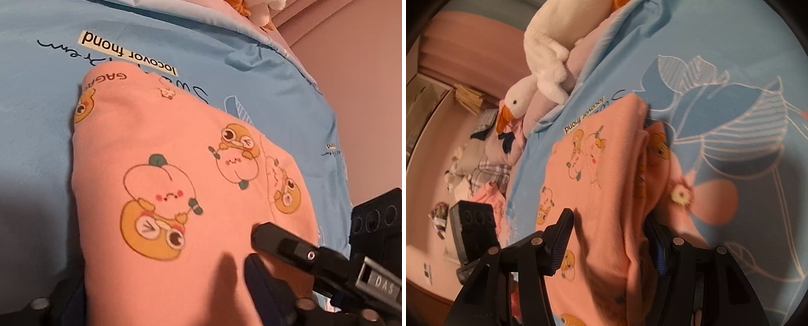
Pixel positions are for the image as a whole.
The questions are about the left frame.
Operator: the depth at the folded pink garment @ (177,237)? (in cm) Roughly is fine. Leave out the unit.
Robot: 10
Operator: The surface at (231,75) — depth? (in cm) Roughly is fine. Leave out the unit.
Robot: 33
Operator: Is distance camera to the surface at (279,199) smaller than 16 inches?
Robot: Yes
